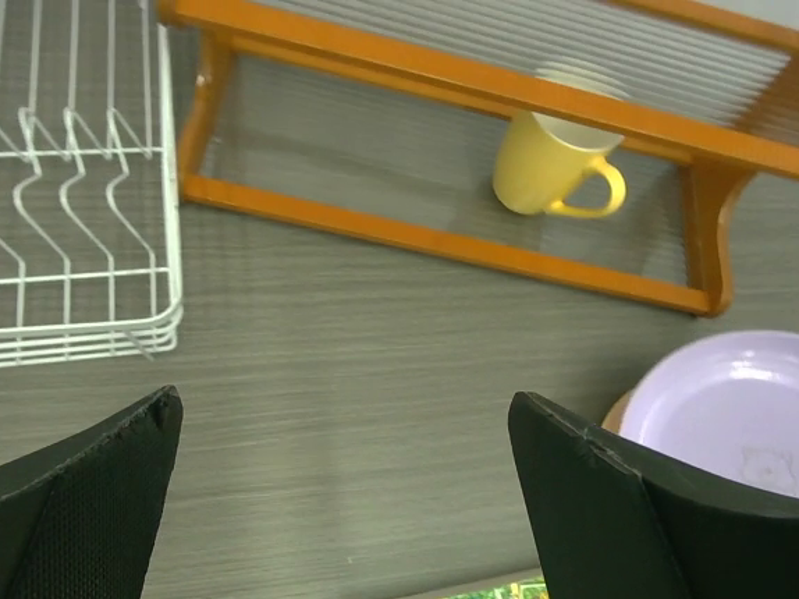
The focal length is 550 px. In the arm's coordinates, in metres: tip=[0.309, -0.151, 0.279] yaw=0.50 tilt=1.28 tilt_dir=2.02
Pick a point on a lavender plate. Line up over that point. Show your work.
Lavender plate: at (721, 404)
Where the gripper would land: (291, 506)
Offset right in the image: about 0.304 m
Offset up in the image: about 0.068 m
Image right, in the arm's axes = (cos(yaw), sin(yaw)) = (cos(0.50), sin(0.50)) = (0.878, 0.479)
Image up, in the arm's axes = (-sin(yaw), cos(yaw)) = (-0.479, 0.878)
Move = offset right * image right + offset up * image up = 0.304 * (0.878, 0.479) + 0.068 * (-0.479, 0.878) = (0.234, 0.205) m
New position = tip + move = (0.309, -0.151) + (0.234, 0.205) = (0.543, 0.054) m
Distance to move = sqrt(0.234^2 + 0.205^2) = 0.311 m
Lined up before moving (within 0.02 m)? 0.311 >= 0.02, so no
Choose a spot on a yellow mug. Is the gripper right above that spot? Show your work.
Yellow mug: at (549, 153)
Where the gripper would land: (291, 506)
Offset right in the image: about 0.170 m
Offset up in the image: about 0.242 m
Image right, in the arm's axes = (cos(yaw), sin(yaw)) = (cos(0.50), sin(0.50)) = (0.878, 0.479)
Image up, in the arm's axes = (-sin(yaw), cos(yaw)) = (-0.479, 0.878)
Move = offset right * image right + offset up * image up = 0.170 * (0.878, 0.479) + 0.242 * (-0.479, 0.878) = (0.033, 0.294) m
New position = tip + move = (0.309, -0.151) + (0.033, 0.294) = (0.342, 0.143) m
Distance to move = sqrt(0.033^2 + 0.294^2) = 0.296 m
Lined up (within 0.02 m)? 0.296 >= 0.02, so no
